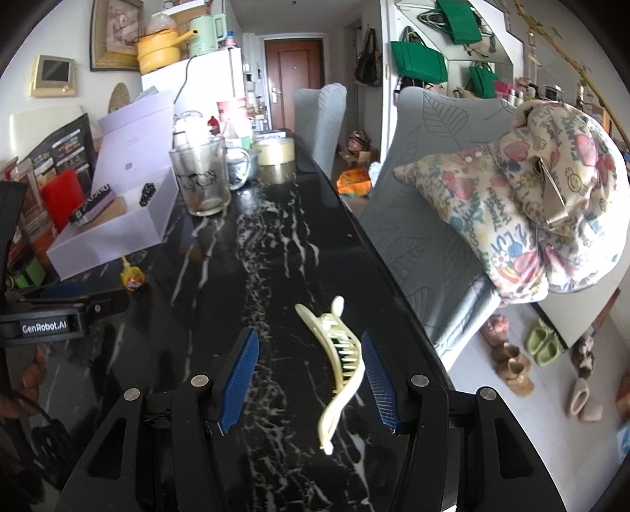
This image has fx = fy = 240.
Between the spot at pixel (x=207, y=401) and the spot at pixel (x=513, y=268), the one that comes first in depth is the spot at pixel (x=207, y=401).
The range from the camera to the spot at pixel (x=201, y=341) is 17.7 centimetres.
With the spot at pixel (x=178, y=210) set to zero depth, the spot at pixel (x=384, y=109) sits at 120.8 centimetres.
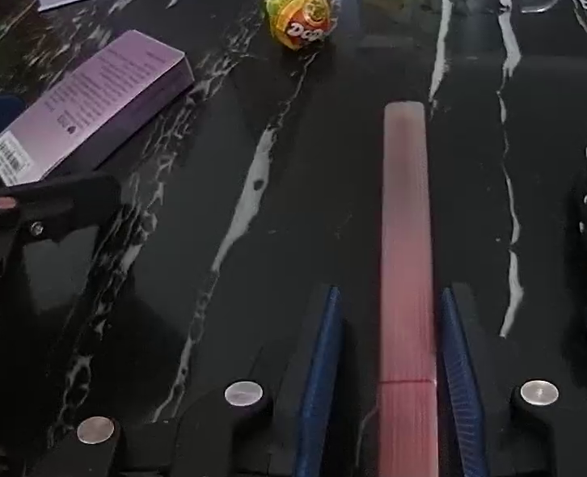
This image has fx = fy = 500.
Between the spot at pixel (x=533, y=359) and the spot at pixel (x=140, y=192), the one that comes first in depth is the spot at pixel (x=533, y=359).
The range from the camera to the spot at pixel (x=263, y=415) is 8.1 centimetres.
